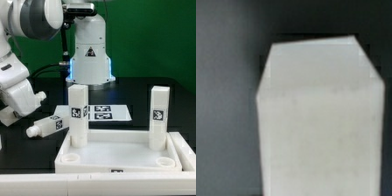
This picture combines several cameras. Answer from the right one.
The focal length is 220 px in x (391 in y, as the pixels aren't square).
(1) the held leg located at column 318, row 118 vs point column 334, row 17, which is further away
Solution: point column 334, row 17
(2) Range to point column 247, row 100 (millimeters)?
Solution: roughly 95 mm
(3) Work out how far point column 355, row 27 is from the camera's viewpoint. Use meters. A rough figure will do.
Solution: roughly 0.09 m
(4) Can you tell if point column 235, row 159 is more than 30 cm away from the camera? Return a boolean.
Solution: false
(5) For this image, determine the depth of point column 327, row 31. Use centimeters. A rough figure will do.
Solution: roughly 9 cm
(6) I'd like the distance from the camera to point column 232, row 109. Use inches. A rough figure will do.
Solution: roughly 4 in
